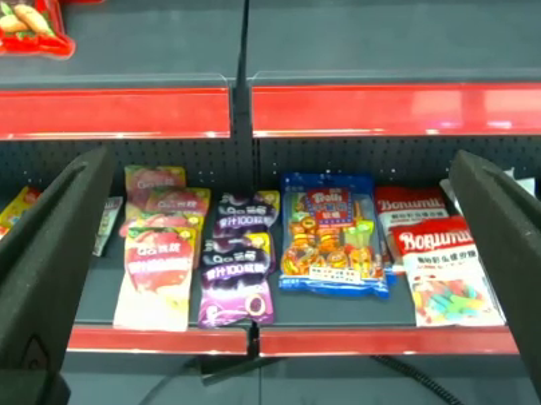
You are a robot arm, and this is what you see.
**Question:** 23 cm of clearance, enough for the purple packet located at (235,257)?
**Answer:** yes

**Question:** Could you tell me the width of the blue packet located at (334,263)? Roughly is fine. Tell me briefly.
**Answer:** Looks like 15 cm.

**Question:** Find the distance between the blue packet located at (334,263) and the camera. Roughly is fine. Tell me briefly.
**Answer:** I'd say 66 cm.

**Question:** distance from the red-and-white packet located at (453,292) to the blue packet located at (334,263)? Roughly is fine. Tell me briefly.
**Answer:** roughly 17 cm

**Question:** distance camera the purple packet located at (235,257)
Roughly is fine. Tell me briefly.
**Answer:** It's about 69 cm away.

